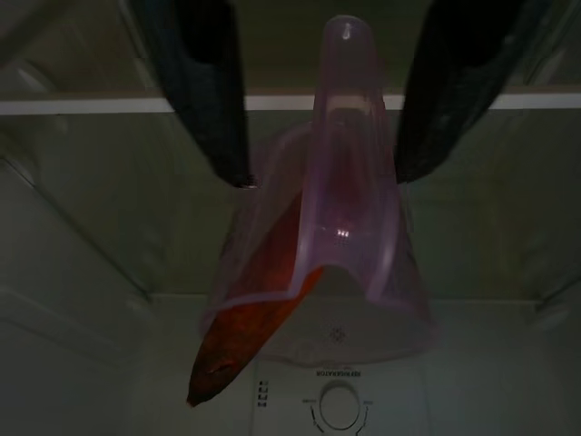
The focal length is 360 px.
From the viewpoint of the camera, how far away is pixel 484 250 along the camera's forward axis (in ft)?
1.416

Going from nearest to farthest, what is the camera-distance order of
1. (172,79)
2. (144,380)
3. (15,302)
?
(172,79) → (15,302) → (144,380)

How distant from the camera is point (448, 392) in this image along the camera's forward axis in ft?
1.139

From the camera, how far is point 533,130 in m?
0.395

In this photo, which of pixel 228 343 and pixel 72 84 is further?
pixel 72 84

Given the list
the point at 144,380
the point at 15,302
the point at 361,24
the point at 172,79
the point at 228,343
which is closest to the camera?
the point at 172,79

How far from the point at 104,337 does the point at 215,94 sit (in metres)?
0.344

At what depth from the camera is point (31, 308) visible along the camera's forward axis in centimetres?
26.1

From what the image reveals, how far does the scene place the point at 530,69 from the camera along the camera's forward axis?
0.389 metres

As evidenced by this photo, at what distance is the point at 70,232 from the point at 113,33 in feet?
0.626

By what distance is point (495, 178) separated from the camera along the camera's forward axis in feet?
1.521

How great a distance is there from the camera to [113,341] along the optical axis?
35.6cm

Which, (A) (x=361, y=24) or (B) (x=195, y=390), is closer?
(A) (x=361, y=24)

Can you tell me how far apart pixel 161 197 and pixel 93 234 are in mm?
121

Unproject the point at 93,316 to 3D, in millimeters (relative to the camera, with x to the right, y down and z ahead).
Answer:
(-178, 83, 327)

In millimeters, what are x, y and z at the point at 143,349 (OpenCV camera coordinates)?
(-159, 136, 393)

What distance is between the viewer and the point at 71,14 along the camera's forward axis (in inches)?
11.24

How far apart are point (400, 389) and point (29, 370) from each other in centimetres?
31.6

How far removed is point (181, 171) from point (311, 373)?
0.301 metres

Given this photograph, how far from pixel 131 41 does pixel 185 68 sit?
0.364m

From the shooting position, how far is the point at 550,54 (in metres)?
0.365

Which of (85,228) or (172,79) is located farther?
(85,228)

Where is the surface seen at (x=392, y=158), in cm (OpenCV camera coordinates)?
(2.7, -1.8, 9.6)
